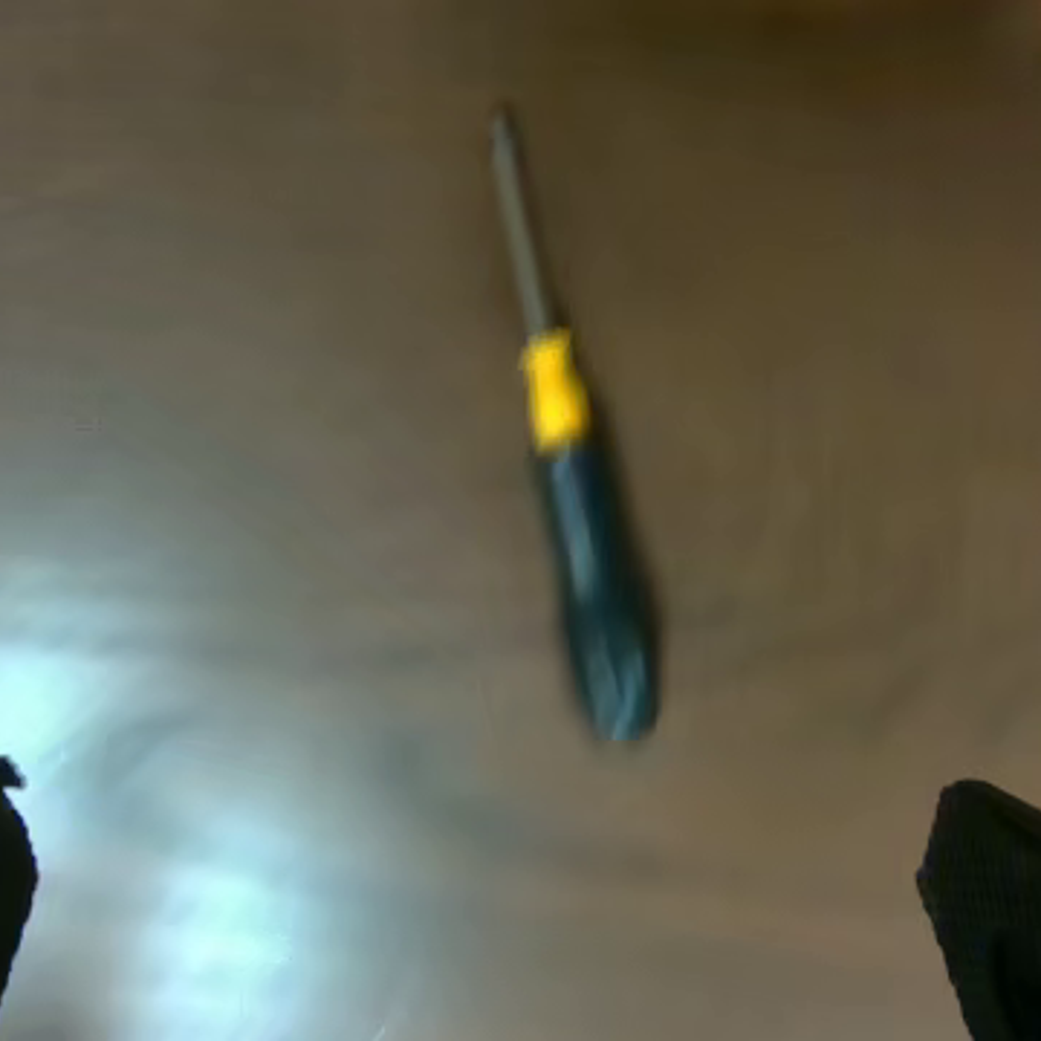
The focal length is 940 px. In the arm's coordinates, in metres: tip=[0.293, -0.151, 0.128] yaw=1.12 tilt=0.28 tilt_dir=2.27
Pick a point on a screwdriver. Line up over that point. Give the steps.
Screwdriver: pixel (608, 626)
Spot straight below the gripper: (404, 560)
Error right in the image ≈ 0.048 m
Error up in the image ≈ -0.014 m
Image right, in the arm's axes = (cos(yaw), sin(yaw)) = (cos(1.12), sin(1.12)) = (0.436, 0.900)
Image up, in the arm's axes = (-sin(yaw), cos(yaw)) = (-0.900, 0.436)
Move = error right × image right + error up × image up = 0.048 × (0.436, 0.900) + (-0.014) × (-0.900, 0.436) = (0.034, 0.037) m
Target = tip + move = (0.293, -0.151) + (0.034, 0.037) = (0.327, -0.114) m
Length of the move = √(0.034² + 0.037²) = 0.050 m
Lined up before the move (within 0.02 m)? 0.050 ≥ 0.02, so no
